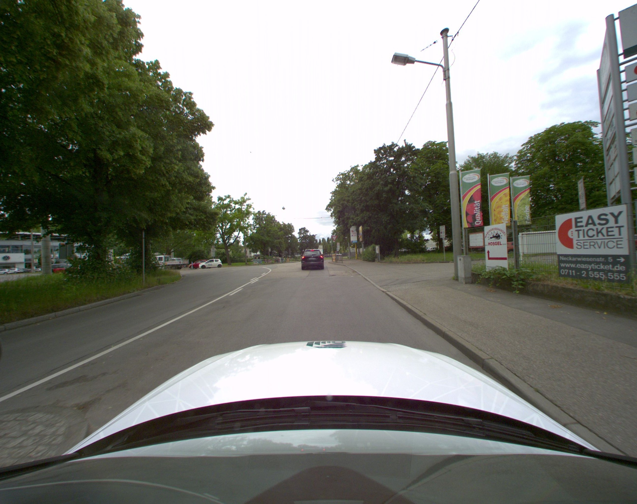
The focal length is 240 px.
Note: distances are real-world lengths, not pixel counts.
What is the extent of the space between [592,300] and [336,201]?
36563 millimetres

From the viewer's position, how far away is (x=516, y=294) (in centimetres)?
583

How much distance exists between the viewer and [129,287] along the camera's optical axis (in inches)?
420

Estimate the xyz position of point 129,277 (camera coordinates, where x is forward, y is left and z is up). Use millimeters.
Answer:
(11717, 9489, -1307)

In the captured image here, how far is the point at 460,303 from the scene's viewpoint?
5558 mm

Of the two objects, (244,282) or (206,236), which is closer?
(244,282)

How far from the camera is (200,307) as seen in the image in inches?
282

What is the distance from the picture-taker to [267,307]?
6.68 metres

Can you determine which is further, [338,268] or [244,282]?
[338,268]

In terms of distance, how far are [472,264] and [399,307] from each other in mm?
4068

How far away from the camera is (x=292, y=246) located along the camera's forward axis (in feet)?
242

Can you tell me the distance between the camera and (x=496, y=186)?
2258cm

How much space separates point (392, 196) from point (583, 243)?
59.5ft

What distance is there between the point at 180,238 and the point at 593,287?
60898 millimetres

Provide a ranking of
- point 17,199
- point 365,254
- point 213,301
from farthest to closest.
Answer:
1. point 365,254
2. point 17,199
3. point 213,301

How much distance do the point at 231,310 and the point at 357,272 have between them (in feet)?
32.3

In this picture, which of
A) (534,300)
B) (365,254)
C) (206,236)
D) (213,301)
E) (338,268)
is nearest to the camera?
(534,300)

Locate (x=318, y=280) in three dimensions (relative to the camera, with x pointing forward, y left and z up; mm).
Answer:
(11837, 230, -1479)

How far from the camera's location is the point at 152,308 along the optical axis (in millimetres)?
7498

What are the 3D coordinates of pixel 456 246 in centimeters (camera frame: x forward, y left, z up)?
(861, -482, 13)

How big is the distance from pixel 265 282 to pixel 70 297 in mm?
6881

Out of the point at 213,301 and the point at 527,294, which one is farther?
the point at 213,301

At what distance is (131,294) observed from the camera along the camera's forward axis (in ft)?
34.6
